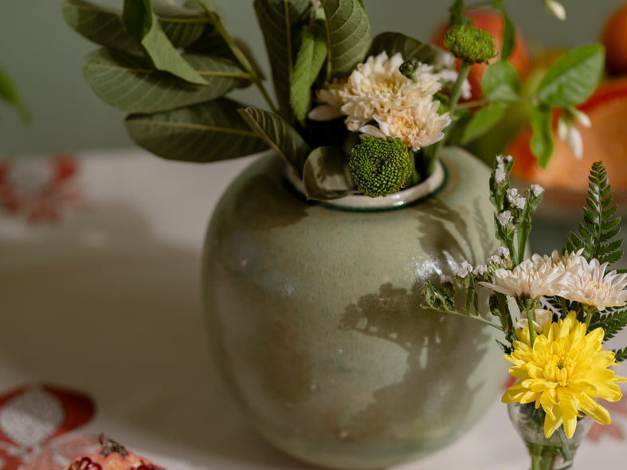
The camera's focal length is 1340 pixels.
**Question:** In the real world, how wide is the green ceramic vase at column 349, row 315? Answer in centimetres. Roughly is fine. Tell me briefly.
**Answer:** The green ceramic vase at column 349, row 315: about 18 cm.

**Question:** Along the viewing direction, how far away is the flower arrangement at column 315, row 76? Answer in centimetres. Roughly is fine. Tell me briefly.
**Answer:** Roughly 78 cm from the viewpoint.

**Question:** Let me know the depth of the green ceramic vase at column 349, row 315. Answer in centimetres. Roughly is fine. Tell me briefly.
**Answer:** Approximately 78 cm.

